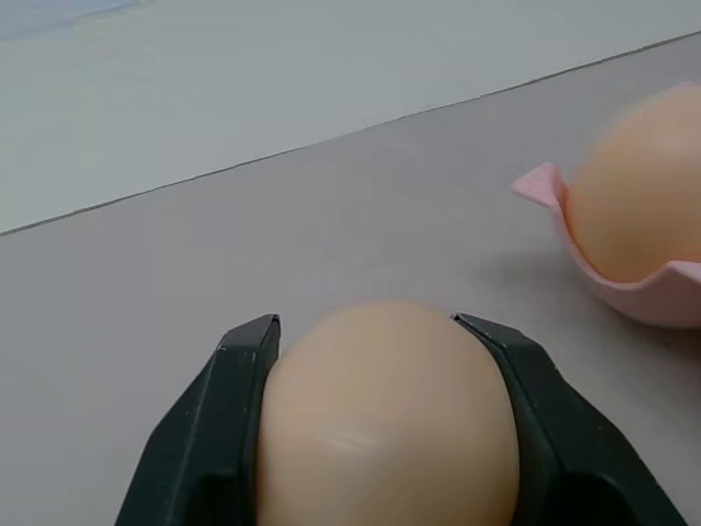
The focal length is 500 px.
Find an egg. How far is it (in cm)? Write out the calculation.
Position in the image: (386, 473)
Opposite edges: (258, 447), (517, 447)
Size in the image = 517 - 258 = 259 px
Real size ≈ 3.4 cm
Depth = focal length * real size / size in the image = 500 * 3.4 / 259 = 6.6 cm
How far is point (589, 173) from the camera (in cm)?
9.3
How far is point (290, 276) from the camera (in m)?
0.134
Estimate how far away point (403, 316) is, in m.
0.077
